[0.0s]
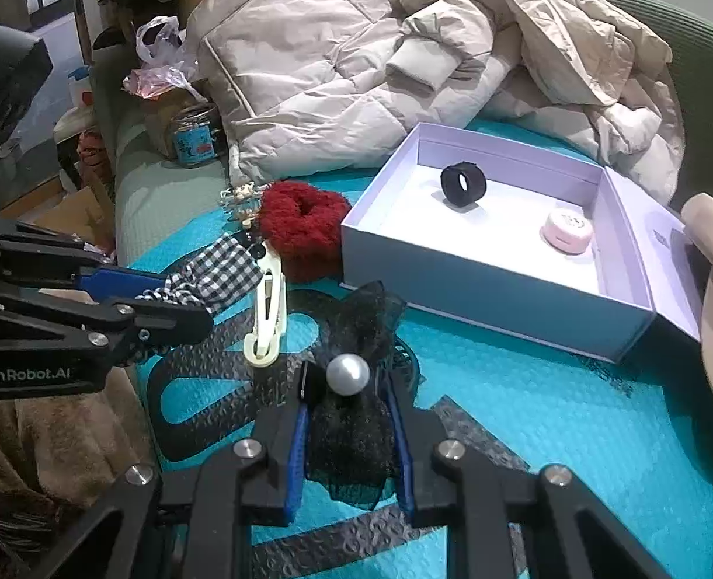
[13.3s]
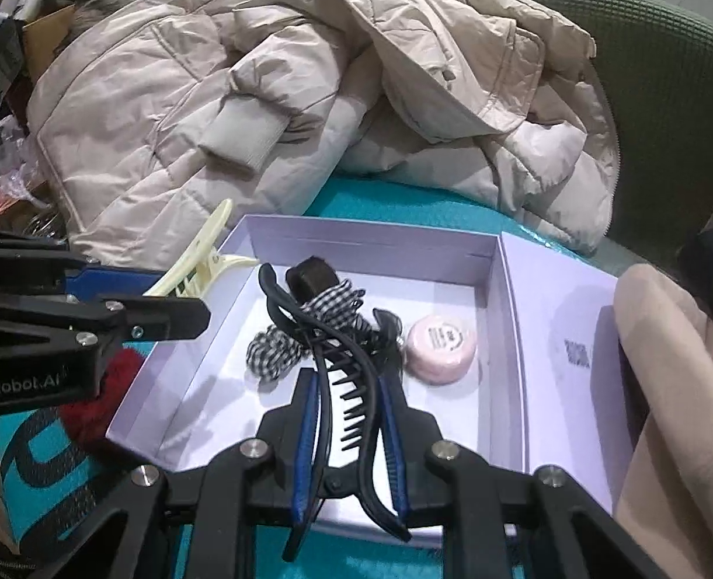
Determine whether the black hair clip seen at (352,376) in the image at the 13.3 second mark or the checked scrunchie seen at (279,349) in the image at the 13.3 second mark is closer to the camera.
The black hair clip.
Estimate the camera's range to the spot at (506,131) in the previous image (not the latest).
415 millimetres.
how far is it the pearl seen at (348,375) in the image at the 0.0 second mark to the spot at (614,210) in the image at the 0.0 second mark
325 millimetres.
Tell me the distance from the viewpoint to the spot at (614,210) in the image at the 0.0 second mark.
275 millimetres.
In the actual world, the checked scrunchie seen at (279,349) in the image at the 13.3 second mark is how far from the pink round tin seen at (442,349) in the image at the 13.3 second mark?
111 millimetres.
